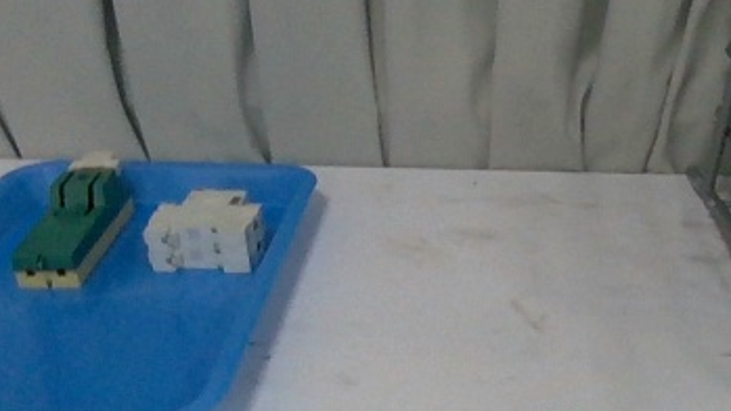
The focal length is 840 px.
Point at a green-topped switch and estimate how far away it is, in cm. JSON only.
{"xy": [72, 223], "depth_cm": 61.7}
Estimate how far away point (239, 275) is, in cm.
61.4
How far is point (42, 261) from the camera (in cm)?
58.3
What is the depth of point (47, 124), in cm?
73.7
